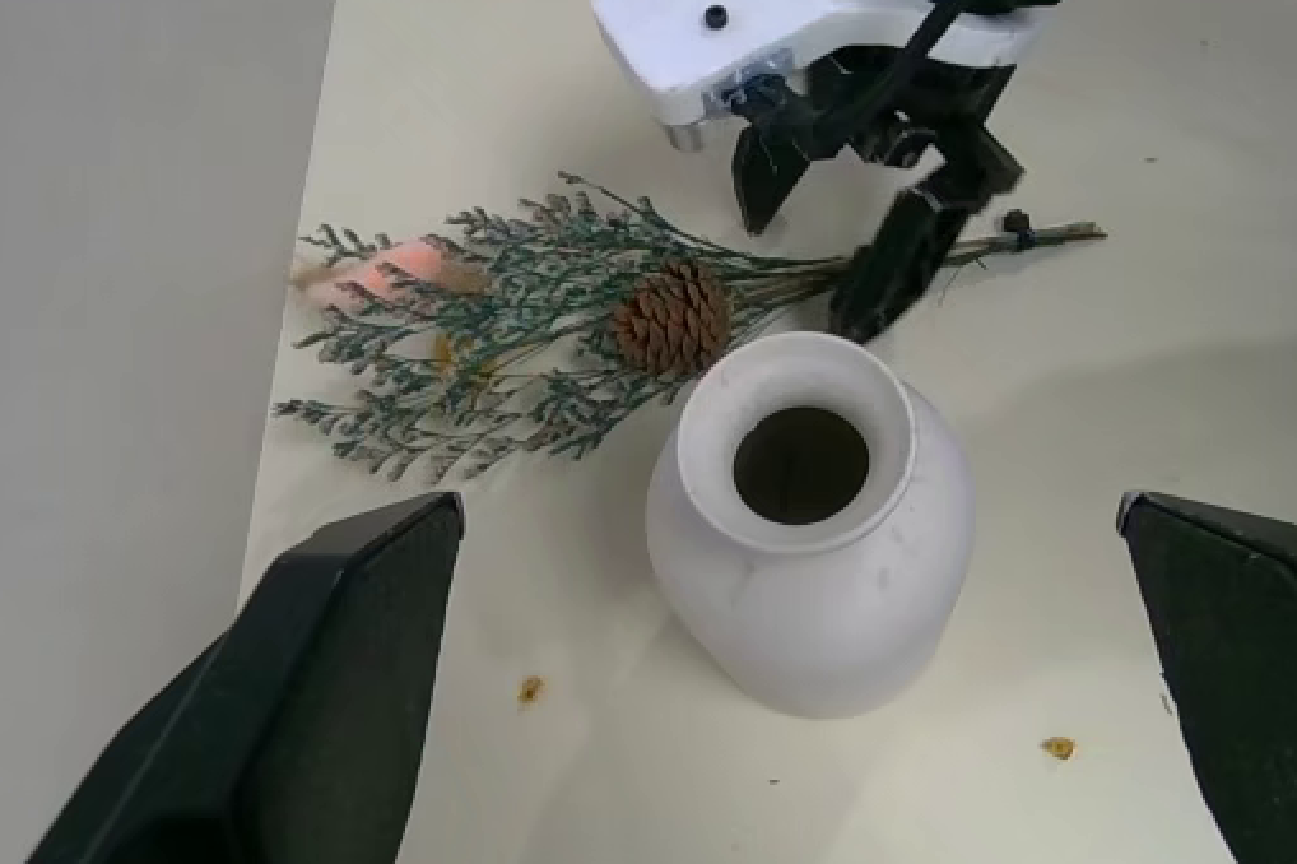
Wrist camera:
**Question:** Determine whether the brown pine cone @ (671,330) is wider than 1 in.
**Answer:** Yes.

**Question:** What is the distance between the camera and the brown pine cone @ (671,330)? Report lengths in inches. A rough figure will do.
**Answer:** 13 in, roughly.

